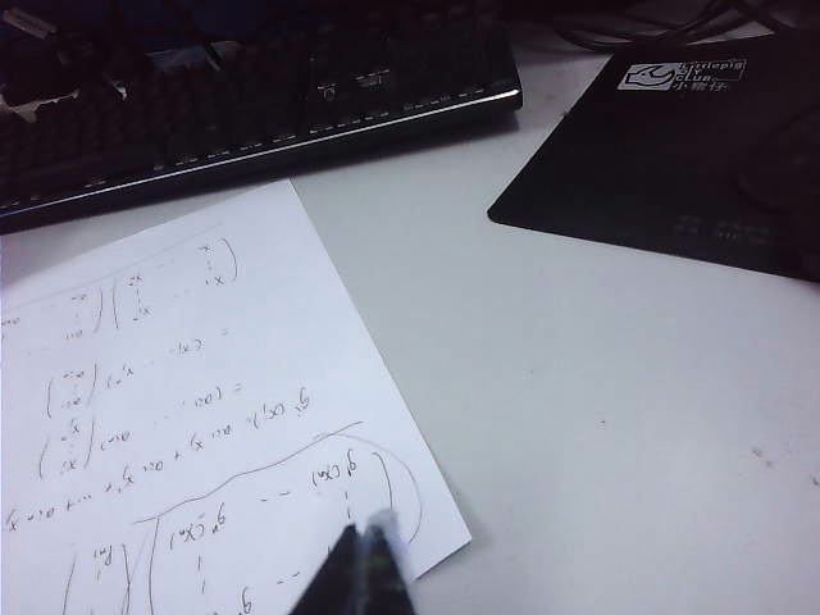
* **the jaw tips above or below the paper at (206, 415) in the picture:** below
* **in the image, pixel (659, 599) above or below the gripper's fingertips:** below
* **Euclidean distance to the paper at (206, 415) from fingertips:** 186mm
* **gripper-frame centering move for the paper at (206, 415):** 88mm left / 96mm down
